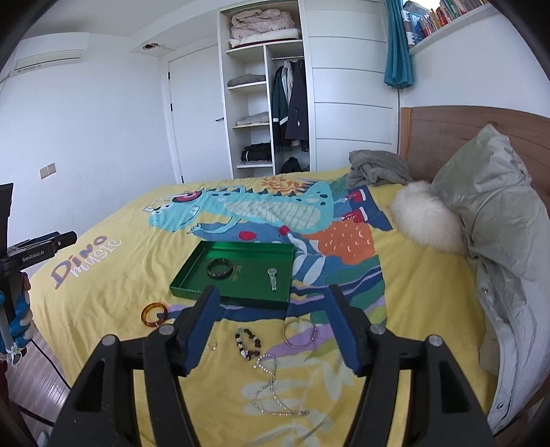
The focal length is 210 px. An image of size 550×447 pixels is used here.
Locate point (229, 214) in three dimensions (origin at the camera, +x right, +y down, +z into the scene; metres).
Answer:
(-0.179, -0.072, 0.879)

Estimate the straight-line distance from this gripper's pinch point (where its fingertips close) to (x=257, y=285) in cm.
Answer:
40.1

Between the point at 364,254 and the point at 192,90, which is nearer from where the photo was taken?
the point at 364,254

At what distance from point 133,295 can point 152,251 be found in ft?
0.715

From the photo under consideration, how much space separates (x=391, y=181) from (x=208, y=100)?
2222mm

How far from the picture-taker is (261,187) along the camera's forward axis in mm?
1163

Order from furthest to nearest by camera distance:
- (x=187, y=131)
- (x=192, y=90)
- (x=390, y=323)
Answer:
(x=187, y=131) → (x=192, y=90) → (x=390, y=323)

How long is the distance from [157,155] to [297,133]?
1.813 meters

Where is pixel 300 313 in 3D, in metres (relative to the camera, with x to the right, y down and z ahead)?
(0.062, 0.175, 0.427)

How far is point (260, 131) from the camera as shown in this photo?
2057 millimetres

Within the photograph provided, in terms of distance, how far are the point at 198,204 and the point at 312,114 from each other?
3.655 feet

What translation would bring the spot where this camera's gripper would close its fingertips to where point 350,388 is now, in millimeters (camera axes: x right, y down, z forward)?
(124, 215, 122)

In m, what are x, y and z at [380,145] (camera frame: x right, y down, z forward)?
(0.862, -0.685, 1.416)

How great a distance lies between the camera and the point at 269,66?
1.396 m

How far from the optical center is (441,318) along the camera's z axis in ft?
0.746

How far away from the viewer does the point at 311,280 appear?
50.6cm

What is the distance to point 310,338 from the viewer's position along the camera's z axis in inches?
14.54

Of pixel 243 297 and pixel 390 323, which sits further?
pixel 243 297

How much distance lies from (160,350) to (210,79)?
2.674 meters

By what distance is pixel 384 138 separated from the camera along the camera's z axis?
1.378 metres

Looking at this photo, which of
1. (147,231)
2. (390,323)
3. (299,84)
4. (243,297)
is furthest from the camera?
(299,84)

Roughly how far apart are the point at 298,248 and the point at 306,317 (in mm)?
225

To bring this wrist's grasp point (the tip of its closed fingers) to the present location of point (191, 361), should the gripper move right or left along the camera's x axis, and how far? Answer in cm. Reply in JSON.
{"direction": "left", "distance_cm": 3.2}

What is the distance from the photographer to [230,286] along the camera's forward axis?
51.9 centimetres

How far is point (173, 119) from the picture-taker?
2.252m

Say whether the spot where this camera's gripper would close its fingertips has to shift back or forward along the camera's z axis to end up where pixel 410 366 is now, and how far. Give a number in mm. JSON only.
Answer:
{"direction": "back", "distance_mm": 72}

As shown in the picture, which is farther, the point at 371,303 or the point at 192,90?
the point at 192,90
